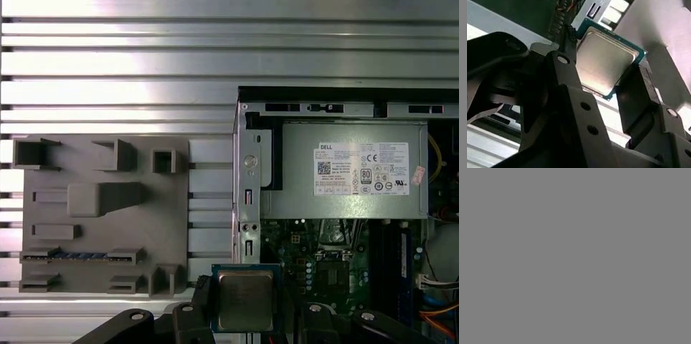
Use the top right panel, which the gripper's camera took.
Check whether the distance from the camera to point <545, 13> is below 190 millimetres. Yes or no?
No.
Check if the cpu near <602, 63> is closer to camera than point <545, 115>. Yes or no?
No.
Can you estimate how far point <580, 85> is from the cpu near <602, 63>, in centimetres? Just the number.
5.1
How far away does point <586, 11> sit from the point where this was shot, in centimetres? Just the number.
19.3
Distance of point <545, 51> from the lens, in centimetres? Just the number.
12.8
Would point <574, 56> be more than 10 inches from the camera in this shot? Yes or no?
No.
